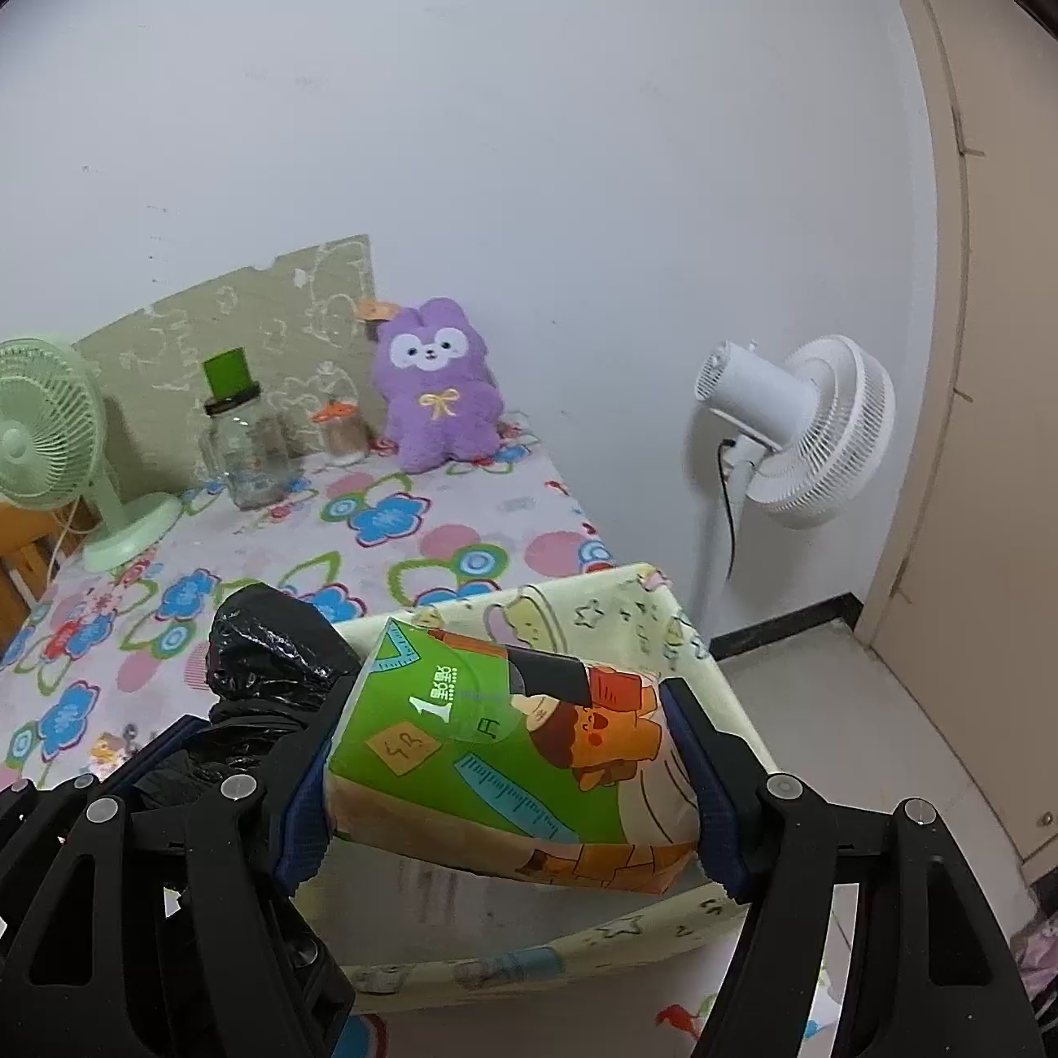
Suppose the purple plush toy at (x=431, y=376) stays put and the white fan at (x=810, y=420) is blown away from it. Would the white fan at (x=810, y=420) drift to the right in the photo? Yes
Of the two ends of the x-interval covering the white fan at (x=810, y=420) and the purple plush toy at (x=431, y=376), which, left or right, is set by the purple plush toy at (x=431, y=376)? Left
